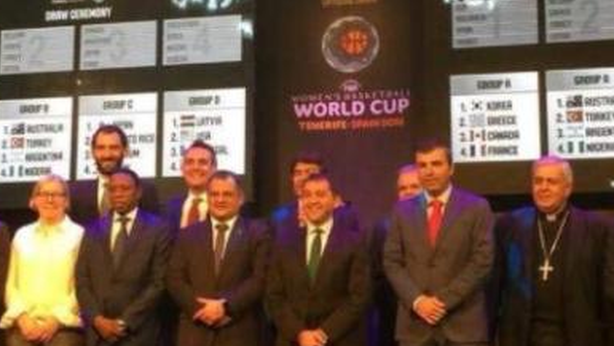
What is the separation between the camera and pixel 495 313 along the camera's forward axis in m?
4.90

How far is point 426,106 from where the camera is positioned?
20.1 feet

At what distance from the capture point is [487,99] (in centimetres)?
608

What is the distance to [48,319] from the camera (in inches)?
190

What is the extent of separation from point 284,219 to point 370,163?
131 cm

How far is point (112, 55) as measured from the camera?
6484 millimetres

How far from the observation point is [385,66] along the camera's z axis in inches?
252

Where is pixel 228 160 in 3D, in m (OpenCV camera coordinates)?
(-0.49, -0.08, 6.22)

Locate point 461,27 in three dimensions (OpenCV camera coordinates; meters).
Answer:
(0.93, -0.87, 6.16)

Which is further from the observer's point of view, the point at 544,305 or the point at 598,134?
the point at 598,134

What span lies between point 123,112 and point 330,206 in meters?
2.05

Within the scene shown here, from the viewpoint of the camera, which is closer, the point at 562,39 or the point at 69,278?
the point at 69,278

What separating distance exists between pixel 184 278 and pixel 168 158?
1.60m

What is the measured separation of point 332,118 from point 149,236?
73.8 inches

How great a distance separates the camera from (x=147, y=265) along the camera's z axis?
4.91 metres

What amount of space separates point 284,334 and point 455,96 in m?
2.09

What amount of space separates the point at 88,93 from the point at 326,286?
249cm

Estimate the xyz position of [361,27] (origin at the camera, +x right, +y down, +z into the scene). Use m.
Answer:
(0.34, -0.92, 6.44)

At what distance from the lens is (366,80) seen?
6410mm

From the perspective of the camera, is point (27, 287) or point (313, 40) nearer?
point (27, 287)

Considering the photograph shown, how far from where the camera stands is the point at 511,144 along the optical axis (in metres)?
6.02
